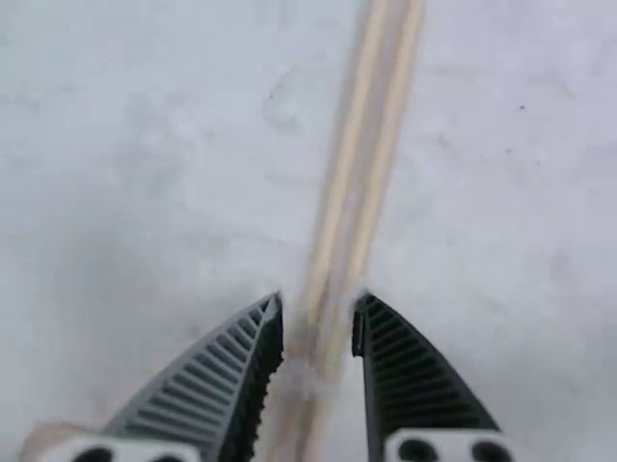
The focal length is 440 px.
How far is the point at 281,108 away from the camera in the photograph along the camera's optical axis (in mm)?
135

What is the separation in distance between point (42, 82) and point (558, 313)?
181 millimetres

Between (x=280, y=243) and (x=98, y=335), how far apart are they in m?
0.08

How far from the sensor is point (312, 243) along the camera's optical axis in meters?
0.15

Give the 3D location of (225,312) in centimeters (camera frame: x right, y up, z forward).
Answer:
(-2.6, -3.1, 15.8)

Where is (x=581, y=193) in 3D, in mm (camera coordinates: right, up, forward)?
(86, 10, 134)

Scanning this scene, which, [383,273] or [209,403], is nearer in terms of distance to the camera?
[209,403]

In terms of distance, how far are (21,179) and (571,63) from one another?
6.77 inches

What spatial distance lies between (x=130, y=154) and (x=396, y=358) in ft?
0.33

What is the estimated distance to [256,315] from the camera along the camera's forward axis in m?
0.13

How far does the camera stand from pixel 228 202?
14.5 cm

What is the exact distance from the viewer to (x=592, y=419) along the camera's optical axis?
15.5 centimetres

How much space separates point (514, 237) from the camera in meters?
0.14

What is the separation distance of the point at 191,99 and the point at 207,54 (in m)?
0.01

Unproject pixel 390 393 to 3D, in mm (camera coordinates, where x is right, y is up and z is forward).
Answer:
(20, -37, 96)

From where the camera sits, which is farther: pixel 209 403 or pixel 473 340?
pixel 473 340

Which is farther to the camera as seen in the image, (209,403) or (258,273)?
(258,273)

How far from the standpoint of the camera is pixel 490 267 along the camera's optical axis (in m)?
0.14

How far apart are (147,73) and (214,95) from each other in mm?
20

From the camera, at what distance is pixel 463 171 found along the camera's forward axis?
136 mm

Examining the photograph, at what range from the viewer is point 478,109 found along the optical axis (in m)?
0.13
